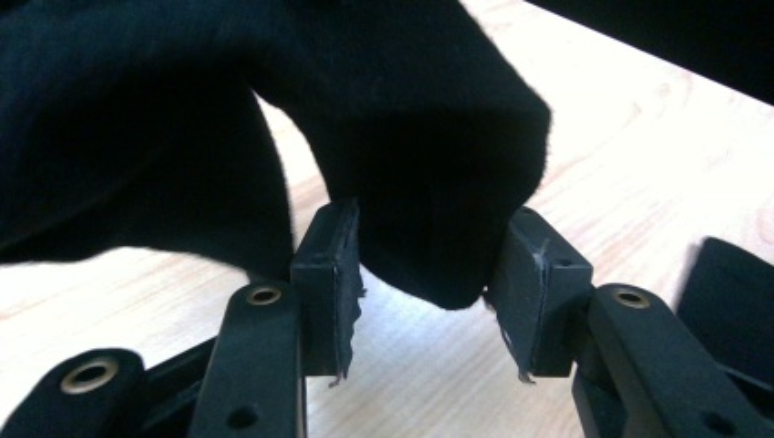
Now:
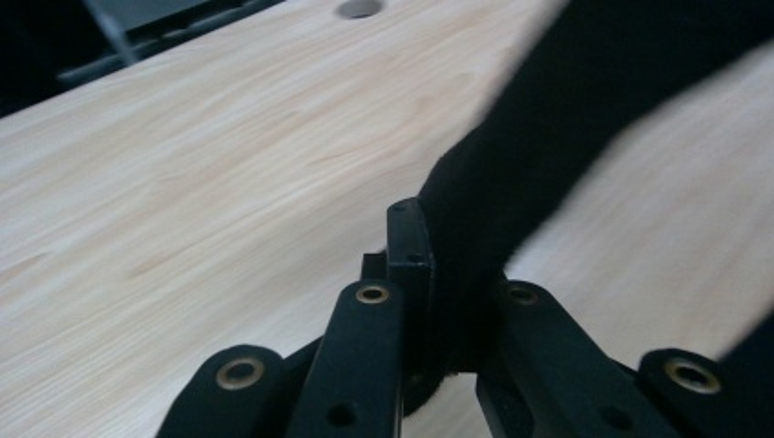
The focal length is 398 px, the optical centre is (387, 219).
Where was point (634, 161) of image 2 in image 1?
hidden
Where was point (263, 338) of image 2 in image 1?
hidden
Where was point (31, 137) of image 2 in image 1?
out of view
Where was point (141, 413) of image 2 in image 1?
out of view
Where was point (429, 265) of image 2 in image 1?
on the gripper
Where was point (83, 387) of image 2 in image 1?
out of view
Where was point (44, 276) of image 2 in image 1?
out of view
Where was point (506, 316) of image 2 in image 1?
on the gripper
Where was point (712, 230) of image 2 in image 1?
hidden
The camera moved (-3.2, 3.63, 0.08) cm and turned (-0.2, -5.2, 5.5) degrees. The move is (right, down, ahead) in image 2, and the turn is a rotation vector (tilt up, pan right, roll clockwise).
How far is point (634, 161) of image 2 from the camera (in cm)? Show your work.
Same point in image 1: hidden, so can't triangulate
Estimated depth ≈ 22.5 cm
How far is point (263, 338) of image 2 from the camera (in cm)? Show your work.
Same point in image 1: hidden, so can't triangulate
Estimated depth ≈ 18.0 cm
